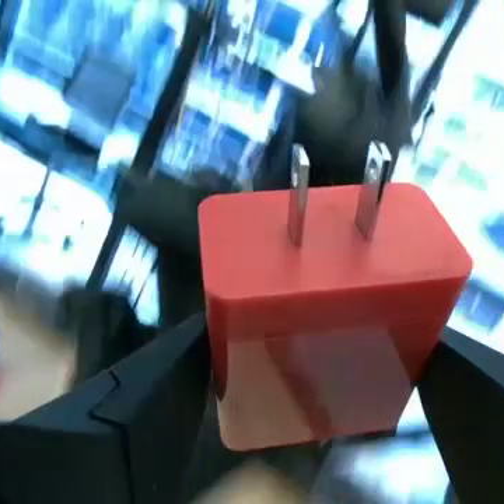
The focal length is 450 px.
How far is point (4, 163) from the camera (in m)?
2.928
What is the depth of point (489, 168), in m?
2.531
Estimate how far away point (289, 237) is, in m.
0.081
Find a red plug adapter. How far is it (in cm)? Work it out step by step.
Position in the image: (328, 308)
Endpoints: (208, 324), (453, 304)
Size in pixels = sqrt((453 - 208)**2 + (324 - 304)**2) = 246 px
Real size ~ 4.4 cm
Depth = focal length * real size / size in pixels = 450 * 4.4 / 246 = 8.0 cm
